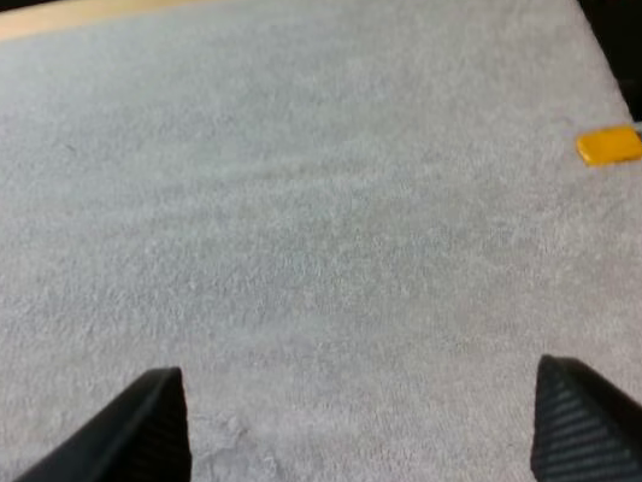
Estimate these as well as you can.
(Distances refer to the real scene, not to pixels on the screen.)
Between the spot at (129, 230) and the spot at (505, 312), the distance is 24 cm.
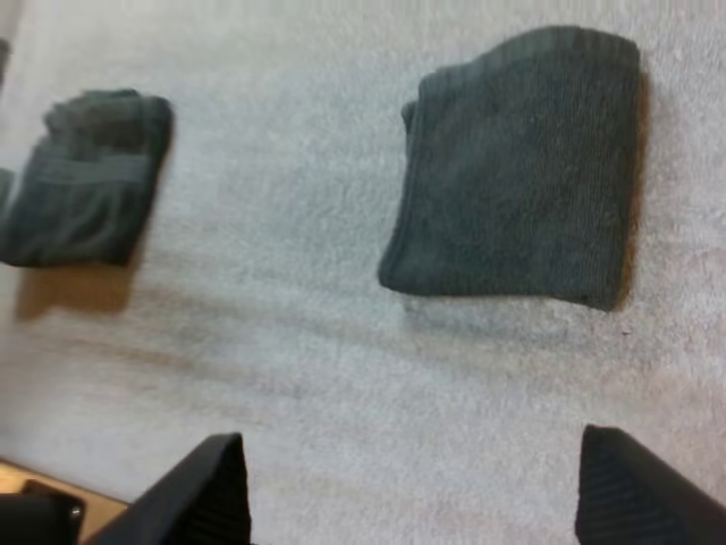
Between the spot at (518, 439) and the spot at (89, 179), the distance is 35 cm.
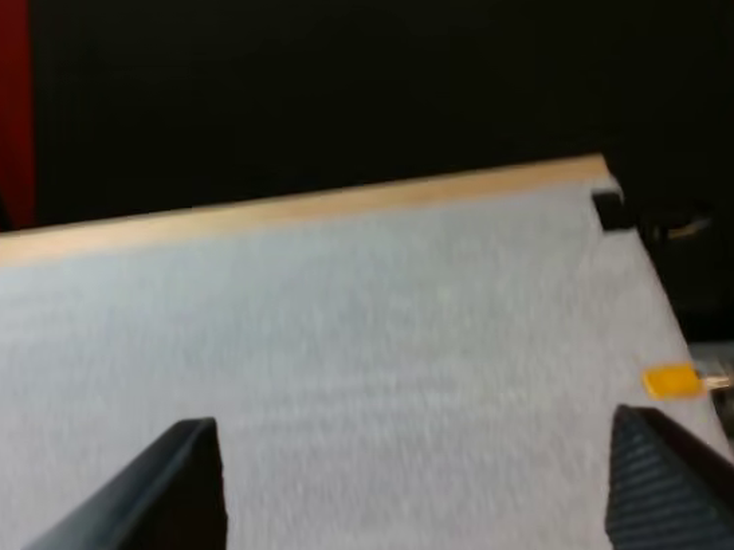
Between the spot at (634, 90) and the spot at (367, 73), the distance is 35 cm.
